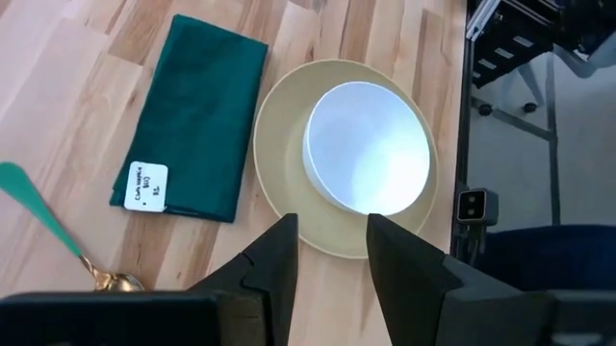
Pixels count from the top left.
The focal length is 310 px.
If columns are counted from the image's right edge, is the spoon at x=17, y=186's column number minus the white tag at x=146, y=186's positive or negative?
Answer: Positive.
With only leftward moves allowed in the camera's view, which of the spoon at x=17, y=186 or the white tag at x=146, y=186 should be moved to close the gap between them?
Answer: The white tag.
